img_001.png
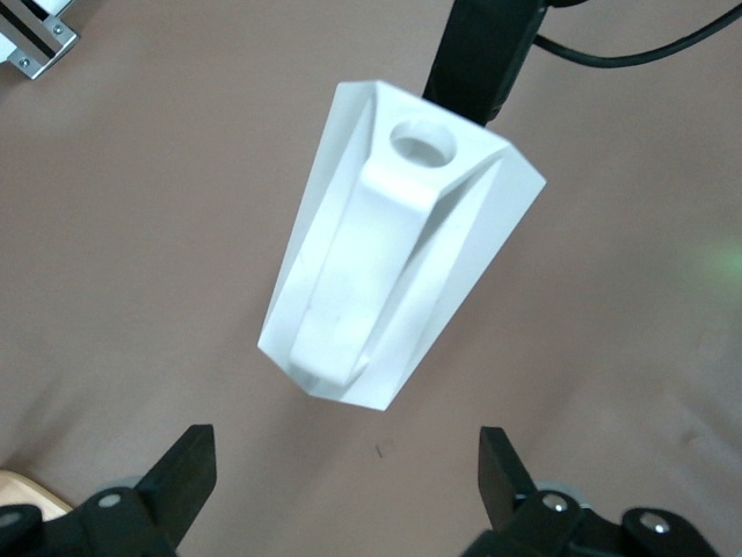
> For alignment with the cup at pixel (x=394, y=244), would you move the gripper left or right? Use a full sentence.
To center on the cup at pixel (x=394, y=244), the arm must translate right.
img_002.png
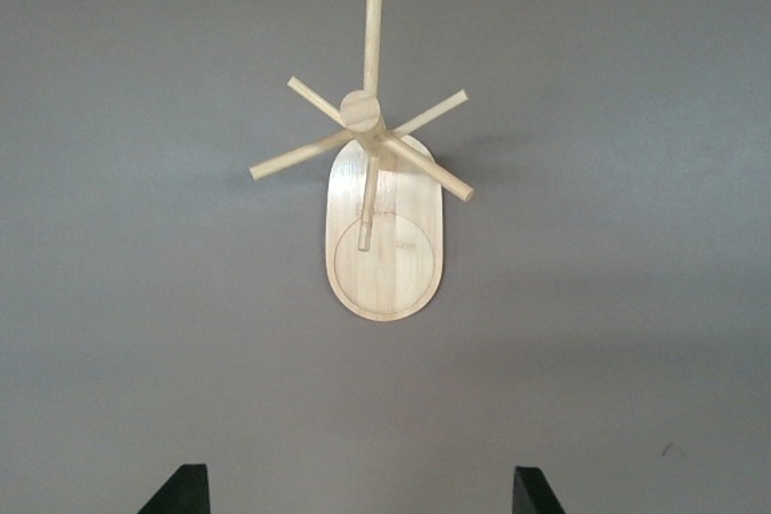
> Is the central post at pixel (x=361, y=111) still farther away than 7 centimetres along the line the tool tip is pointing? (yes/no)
Yes
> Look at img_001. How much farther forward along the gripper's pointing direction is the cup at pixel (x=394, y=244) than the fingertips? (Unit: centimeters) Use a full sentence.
For the fingertips to be even with the cup at pixel (x=394, y=244), the arm must advance 3.6 centimetres.
